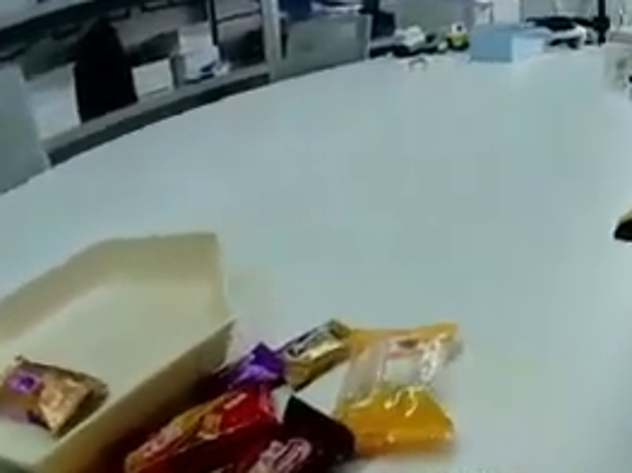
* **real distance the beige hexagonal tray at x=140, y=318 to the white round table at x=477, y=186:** 11 in
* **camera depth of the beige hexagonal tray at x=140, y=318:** 12 in
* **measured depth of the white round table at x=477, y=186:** 16 in
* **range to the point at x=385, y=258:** 13 in
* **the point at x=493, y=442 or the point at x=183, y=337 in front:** The point at x=493, y=442
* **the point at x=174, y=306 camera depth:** 12 in
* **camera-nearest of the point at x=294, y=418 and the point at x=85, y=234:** The point at x=294, y=418
